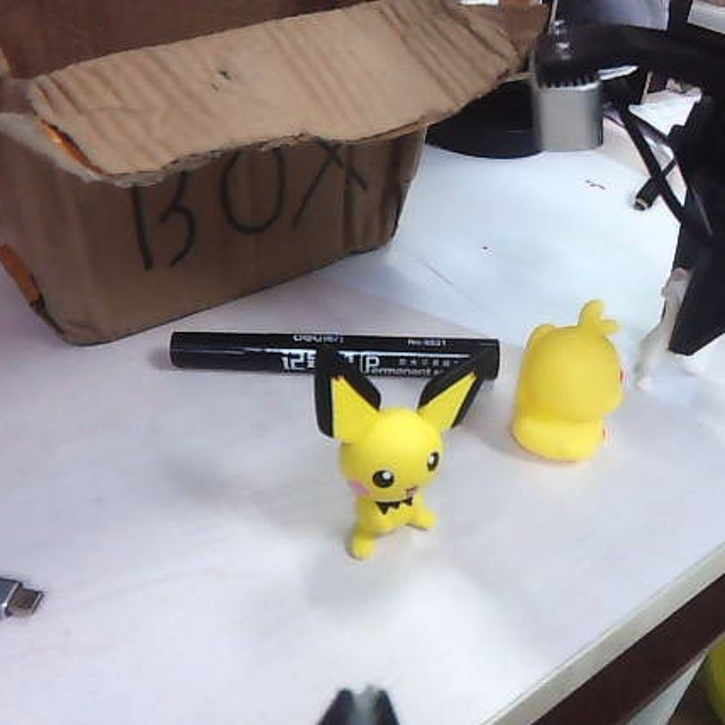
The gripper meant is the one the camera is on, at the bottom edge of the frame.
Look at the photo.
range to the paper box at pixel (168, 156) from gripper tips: 18.0 centimeters
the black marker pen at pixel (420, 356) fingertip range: 23.8 centimeters
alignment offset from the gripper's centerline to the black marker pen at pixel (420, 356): left by 0.2 centimeters, down by 5.9 centimeters
